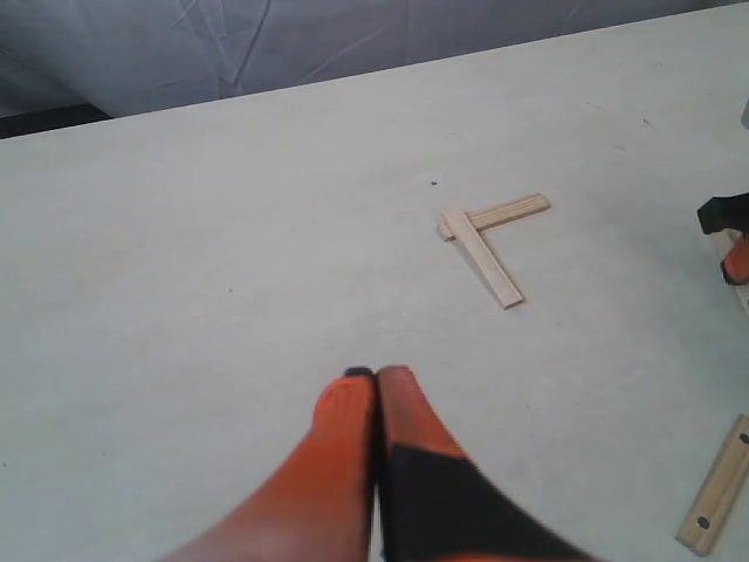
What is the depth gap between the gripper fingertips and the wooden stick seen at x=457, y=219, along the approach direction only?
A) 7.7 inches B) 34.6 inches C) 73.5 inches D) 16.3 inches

D)

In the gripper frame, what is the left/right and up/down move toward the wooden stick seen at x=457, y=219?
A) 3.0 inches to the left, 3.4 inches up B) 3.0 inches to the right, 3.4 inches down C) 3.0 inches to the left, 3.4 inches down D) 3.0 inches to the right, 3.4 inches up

B)

